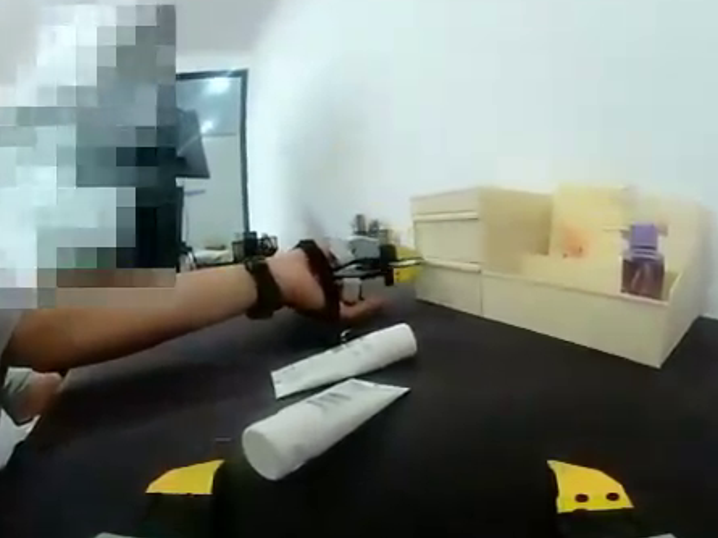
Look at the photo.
The segment joining the white tube at 370,353 and the cream plastic drawer at 446,238 has a length of 21.7 centimeters.
The white tube at 370,353 and the cream plastic drawer at 446,238 differ in depth, and the closer of them is the white tube.
The span of the cream plastic drawer at 446,238 from edge to edge is 5.6 centimeters.
